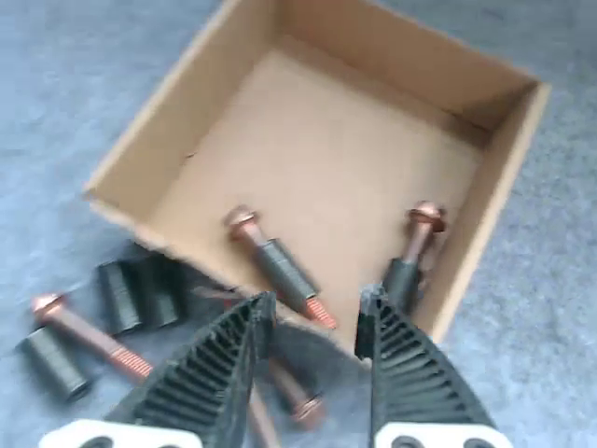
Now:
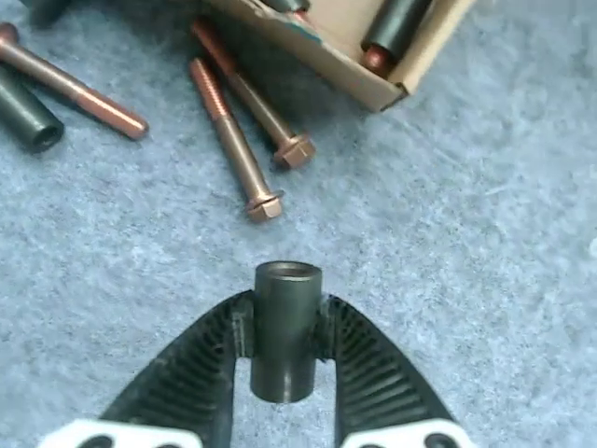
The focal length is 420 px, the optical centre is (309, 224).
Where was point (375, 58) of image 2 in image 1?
hidden
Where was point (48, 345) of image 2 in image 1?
out of view
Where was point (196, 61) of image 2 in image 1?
hidden
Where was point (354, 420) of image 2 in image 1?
on the gripper
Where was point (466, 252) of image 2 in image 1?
out of view
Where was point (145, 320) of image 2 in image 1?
out of view
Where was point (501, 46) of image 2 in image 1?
[488, 315]
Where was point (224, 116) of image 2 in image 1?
hidden
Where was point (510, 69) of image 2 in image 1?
[499, 335]
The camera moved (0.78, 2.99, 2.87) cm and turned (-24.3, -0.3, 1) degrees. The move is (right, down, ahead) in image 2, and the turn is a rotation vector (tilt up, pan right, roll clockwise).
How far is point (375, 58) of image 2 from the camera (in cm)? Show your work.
Match in image 1: hidden, so can't triangulate
Estimated depth ≈ 17.0 cm
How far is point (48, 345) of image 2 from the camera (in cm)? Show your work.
Match in image 1: out of view, so can't triangulate
Estimated depth ≈ 19.4 cm
